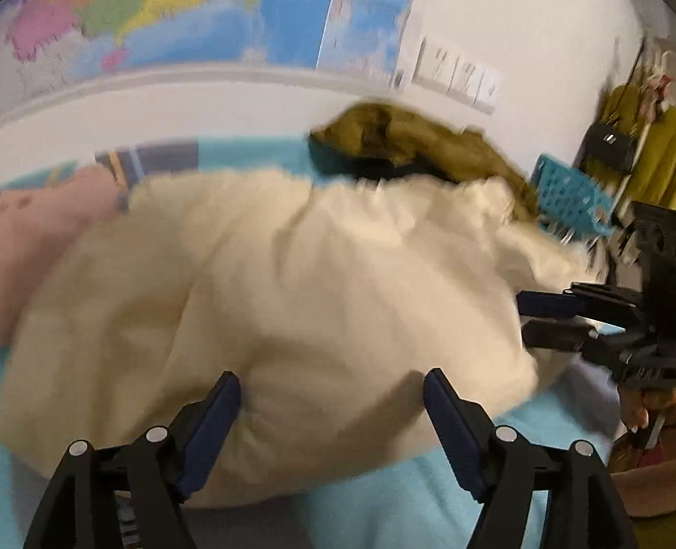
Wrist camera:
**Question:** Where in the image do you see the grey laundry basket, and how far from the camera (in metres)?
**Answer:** Not visible

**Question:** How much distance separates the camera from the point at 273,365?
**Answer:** Around 0.124m

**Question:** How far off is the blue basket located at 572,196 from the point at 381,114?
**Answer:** Around 0.689m

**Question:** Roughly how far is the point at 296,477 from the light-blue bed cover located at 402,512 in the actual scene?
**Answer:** Around 0.064m

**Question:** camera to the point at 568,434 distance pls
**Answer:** Around 0.156m

